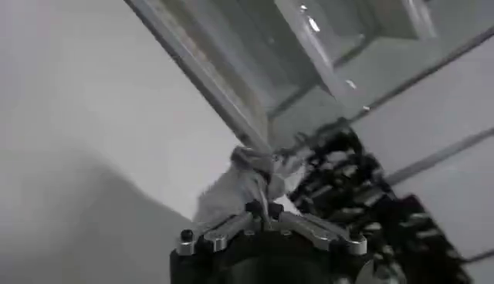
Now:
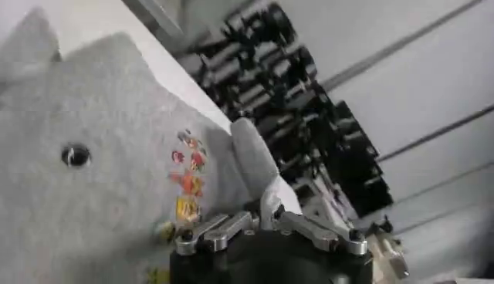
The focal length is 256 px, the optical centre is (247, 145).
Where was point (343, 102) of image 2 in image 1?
[411, 194]
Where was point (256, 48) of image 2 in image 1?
[327, 156]
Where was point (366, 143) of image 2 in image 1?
[445, 246]
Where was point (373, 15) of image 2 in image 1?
[437, 117]
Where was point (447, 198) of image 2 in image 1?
out of view
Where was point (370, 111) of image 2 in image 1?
[445, 205]
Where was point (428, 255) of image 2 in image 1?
out of view
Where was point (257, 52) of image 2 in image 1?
[329, 160]
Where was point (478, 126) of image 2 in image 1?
out of view
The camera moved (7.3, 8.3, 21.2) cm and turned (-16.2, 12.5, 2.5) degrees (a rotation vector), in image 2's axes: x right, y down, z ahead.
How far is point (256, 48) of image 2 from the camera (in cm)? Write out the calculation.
Match in image 1: (327, 156)
Lens distortion: small
Corrected for the turn = (327, 156) rotated by (16.2, -12.5, -2.5) degrees = (269, 81)
Parallax in y = 81 - 48 = 33 px
Pixels from centre = 81 - 145 = -64 px
Depth = (focal length × move down - pixels from centre × move ahead) / parallax = (256 × 8.3 - (-64) × 21.2) / 33 = (2124.8 - (-1356.8)) / 33 = 3481.6 / 33 = 105.5 cm
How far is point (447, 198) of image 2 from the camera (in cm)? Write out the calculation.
Match in image 1: out of view, so can't triangulate
Depth ≈ 305.5 cm
